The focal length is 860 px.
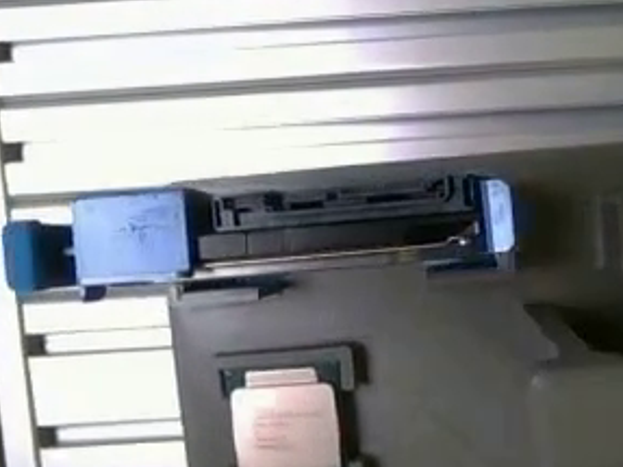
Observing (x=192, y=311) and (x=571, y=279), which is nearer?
(x=571, y=279)

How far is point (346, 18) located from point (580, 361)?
0.191m

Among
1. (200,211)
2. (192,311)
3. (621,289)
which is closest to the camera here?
(200,211)

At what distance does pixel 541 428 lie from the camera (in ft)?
0.661

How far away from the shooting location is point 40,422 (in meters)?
0.373

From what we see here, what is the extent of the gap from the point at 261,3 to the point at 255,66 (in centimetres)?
2.5

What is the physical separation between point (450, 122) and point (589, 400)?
0.170m

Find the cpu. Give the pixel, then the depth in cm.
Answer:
(283, 428), 33.4 cm

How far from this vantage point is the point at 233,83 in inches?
14.08

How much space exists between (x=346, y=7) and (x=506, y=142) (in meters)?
0.083

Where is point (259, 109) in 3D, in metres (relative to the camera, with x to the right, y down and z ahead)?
(-0.019, -0.049, 0.356)

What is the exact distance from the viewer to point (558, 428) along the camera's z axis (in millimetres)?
199

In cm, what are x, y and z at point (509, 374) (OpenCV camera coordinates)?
(7.9, 5.7, 33.5)

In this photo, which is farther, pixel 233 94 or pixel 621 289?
pixel 233 94

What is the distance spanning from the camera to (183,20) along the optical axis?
1.178 ft

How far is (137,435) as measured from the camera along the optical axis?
367 mm

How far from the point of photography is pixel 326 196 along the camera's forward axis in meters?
0.197

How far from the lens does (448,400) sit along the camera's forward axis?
1.112 ft
